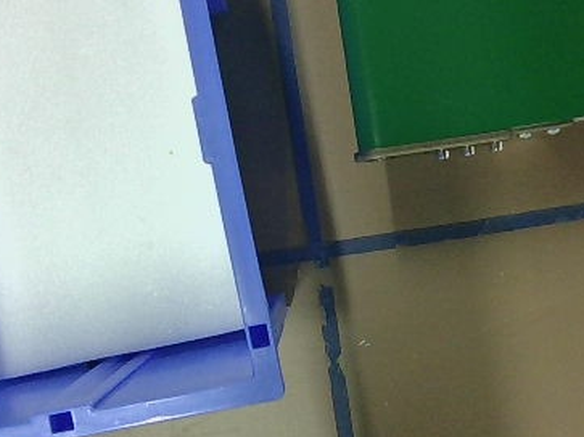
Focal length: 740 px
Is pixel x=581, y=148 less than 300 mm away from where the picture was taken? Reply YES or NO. NO
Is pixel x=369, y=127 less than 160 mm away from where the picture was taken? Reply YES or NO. NO
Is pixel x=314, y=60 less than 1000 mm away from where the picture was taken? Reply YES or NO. YES
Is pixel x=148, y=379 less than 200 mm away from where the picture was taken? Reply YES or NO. NO
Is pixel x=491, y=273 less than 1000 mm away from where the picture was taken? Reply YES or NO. YES
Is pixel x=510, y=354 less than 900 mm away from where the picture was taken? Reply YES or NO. YES
